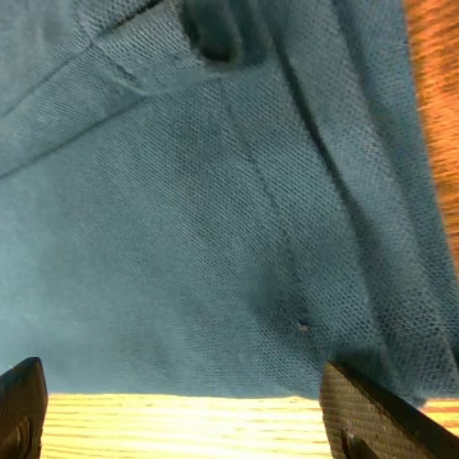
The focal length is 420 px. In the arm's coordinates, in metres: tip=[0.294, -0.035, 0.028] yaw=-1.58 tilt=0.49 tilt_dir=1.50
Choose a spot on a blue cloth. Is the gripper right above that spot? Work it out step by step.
Blue cloth: pixel (112, 190)
Spot straight below the gripper: (245, 307)
Offset right in the picture ~ -0.049 m
Offset up in the picture ~ 0.028 m
Picture right, in the arm's axes = (cos(yaw), sin(yaw)) = (cos(-1.58), sin(-1.58)) = (-0.009, -1.000)
Picture up, in the arm's axes = (-sin(yaw), cos(yaw)) = (1.000, -0.009)
Move = offset right * picture right + offset up * picture up = -0.049 * (-0.009, -1.000) + 0.028 * (1.000, -0.009) = (0.028, 0.049) m
Goal = tip + move = (0.294, -0.035) + (0.028, 0.049) = (0.322, 0.014) m
Length of the move = sqrt(0.028**2 + 0.049**2) = 0.056 m
Lined up (within 0.02 m)? 0.056 >= 0.02, so no
